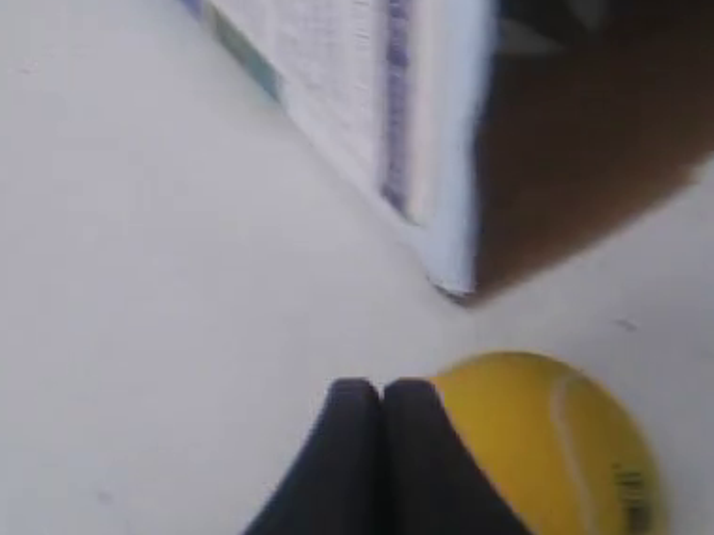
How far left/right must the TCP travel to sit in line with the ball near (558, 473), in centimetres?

right 4

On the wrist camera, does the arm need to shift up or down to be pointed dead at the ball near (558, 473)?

down

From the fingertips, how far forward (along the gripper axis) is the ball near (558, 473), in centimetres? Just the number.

5

